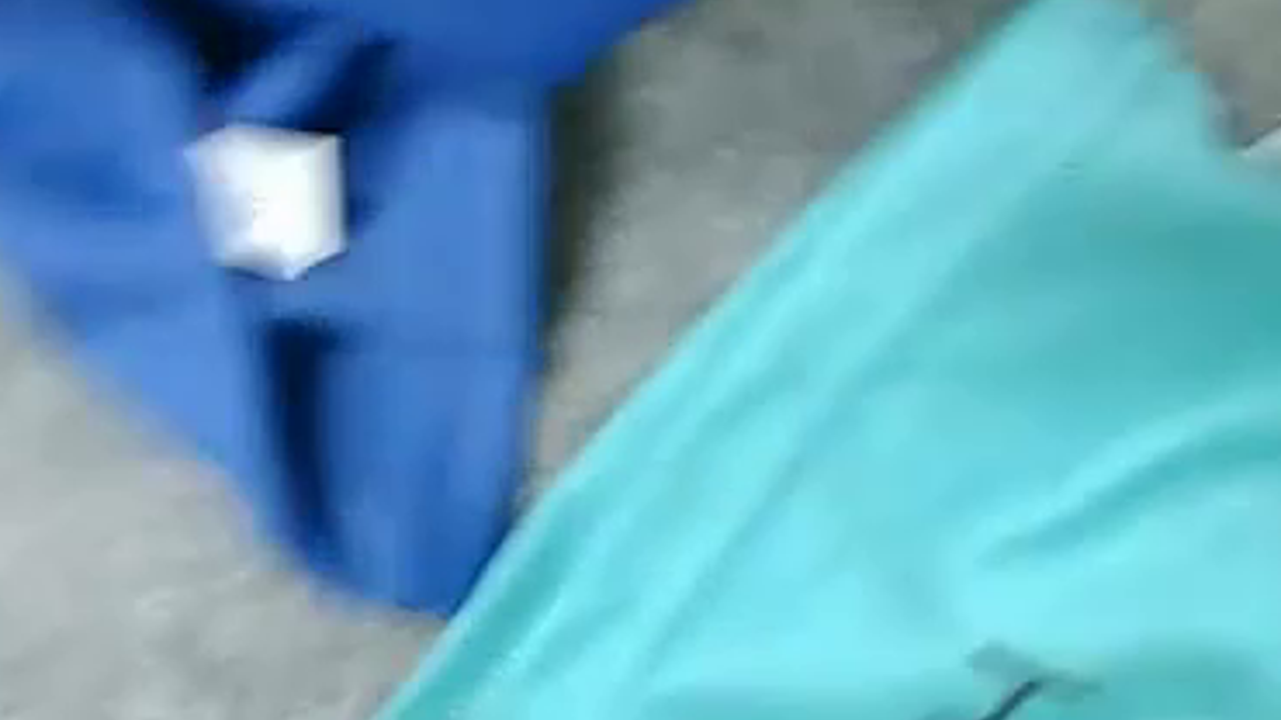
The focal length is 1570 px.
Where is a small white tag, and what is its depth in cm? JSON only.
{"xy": [268, 181], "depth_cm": 19.9}
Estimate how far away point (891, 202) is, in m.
0.211
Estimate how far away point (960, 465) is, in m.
0.219
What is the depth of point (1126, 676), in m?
0.222
